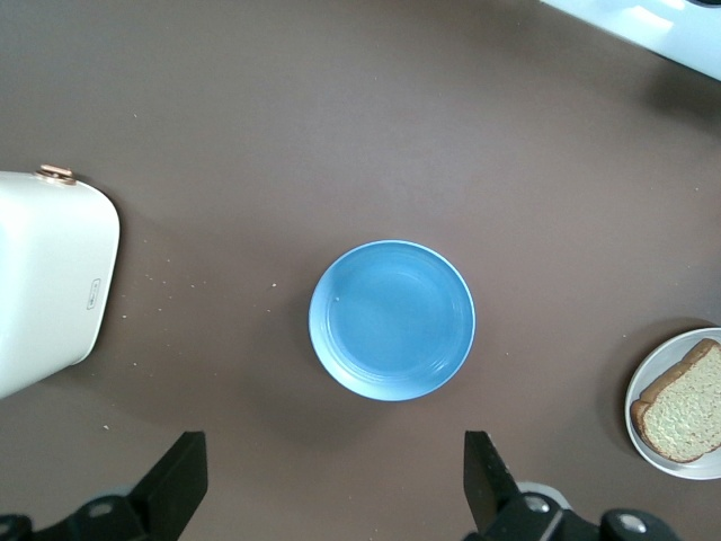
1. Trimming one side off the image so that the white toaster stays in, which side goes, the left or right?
right
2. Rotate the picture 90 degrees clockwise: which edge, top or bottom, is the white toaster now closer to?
top
